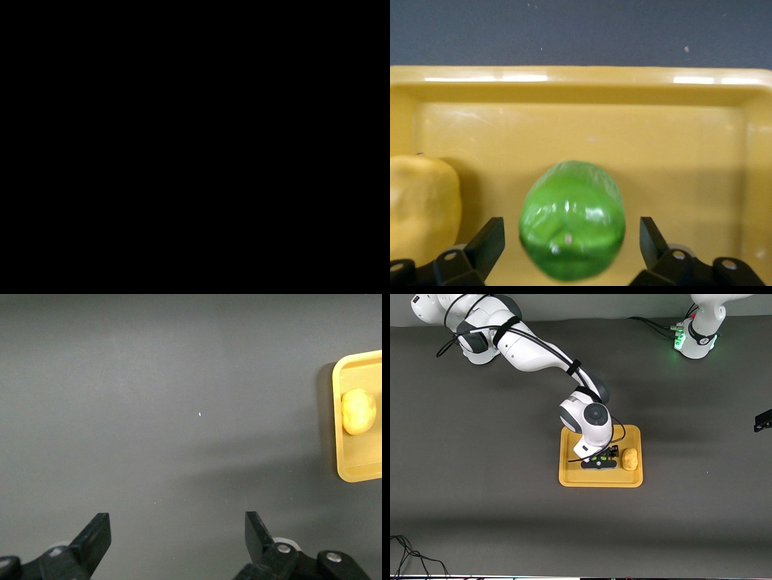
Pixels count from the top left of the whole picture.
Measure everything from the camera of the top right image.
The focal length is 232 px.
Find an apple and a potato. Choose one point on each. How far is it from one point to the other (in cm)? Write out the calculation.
Apple: pixel (572, 230), depth ≈ 12.6 cm
Potato: pixel (421, 208), depth ≈ 15.2 cm
Difference in the image plane ≈ 10.2 cm
Depth difference = 15.2 - 12.6 = 2.6 cm
Distance = √(difference in the image plane² + depth difference²) = √(10.2² + 2.6²) = 10.5 cm
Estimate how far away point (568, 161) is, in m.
0.193
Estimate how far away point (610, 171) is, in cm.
19.7
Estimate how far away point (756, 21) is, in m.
0.186
